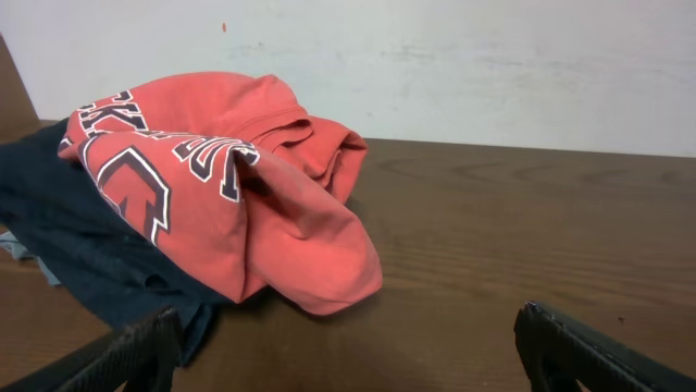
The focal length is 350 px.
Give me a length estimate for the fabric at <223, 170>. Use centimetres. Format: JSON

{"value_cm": 25.5}

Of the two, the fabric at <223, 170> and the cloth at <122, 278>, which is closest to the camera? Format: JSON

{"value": "fabric"}

